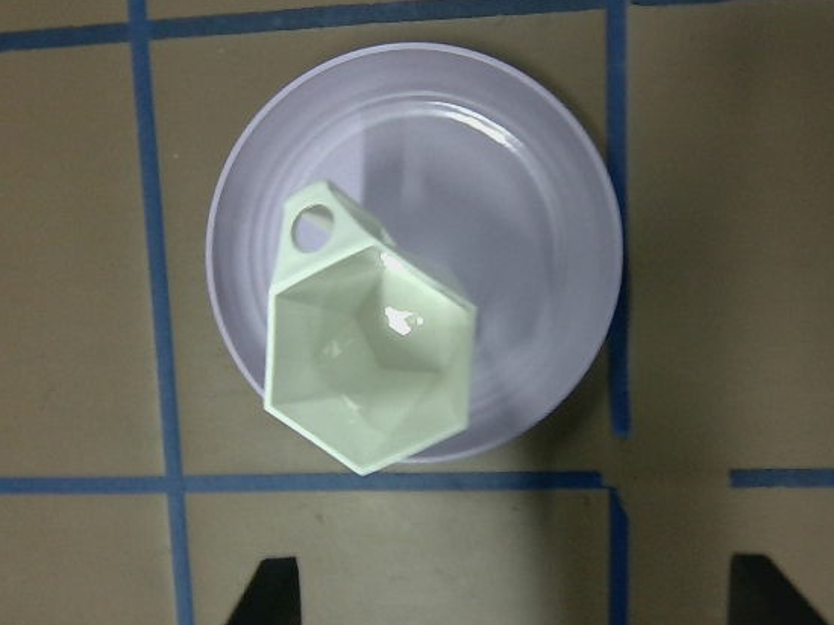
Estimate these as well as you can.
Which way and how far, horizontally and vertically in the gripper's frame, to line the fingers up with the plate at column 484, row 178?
left by 0.2 cm, then up by 10.2 cm
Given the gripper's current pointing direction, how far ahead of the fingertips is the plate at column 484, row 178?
about 19.8 cm
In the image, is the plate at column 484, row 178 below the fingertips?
no
